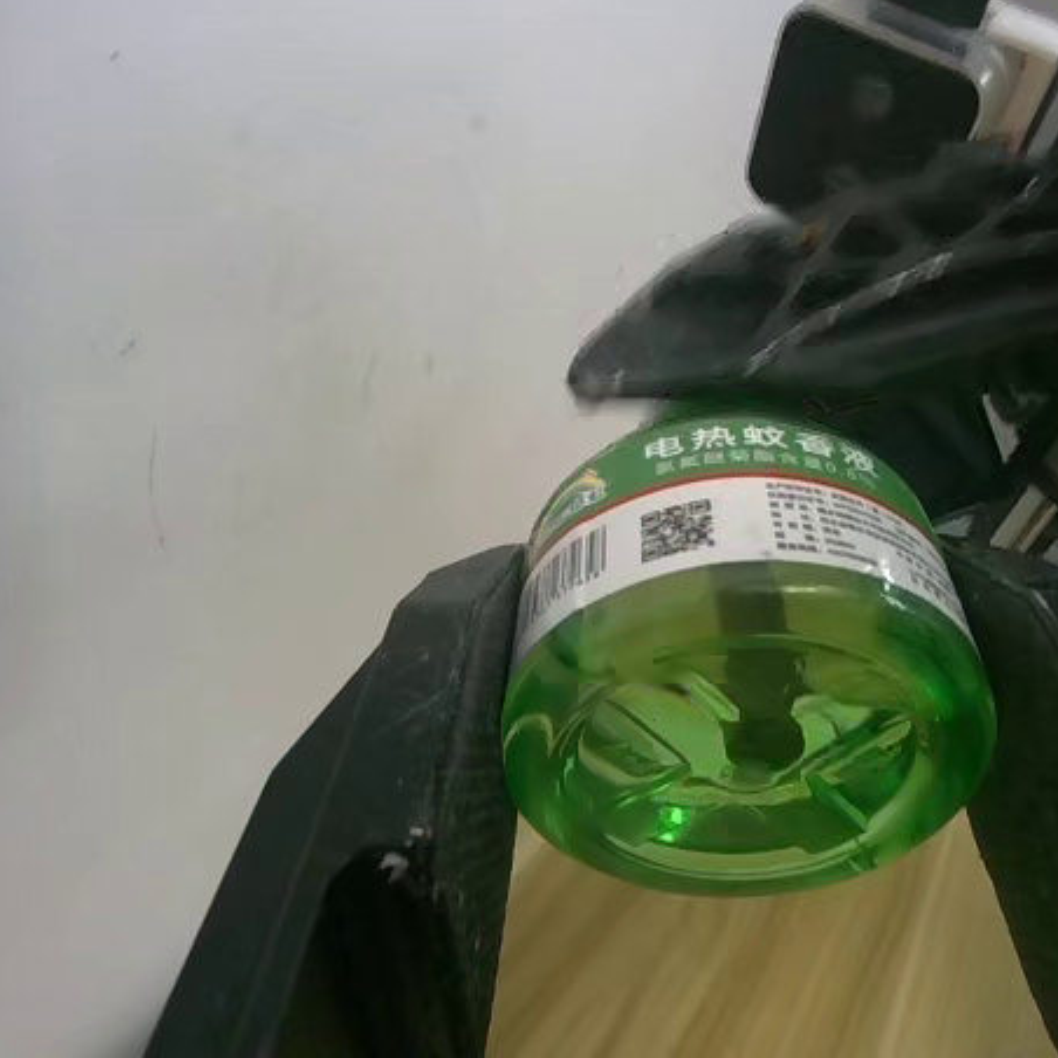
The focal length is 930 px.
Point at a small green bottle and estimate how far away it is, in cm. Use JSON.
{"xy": [750, 708], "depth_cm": 7.6}
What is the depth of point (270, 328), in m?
0.31
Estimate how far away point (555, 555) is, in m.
0.08
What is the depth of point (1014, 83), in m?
0.14
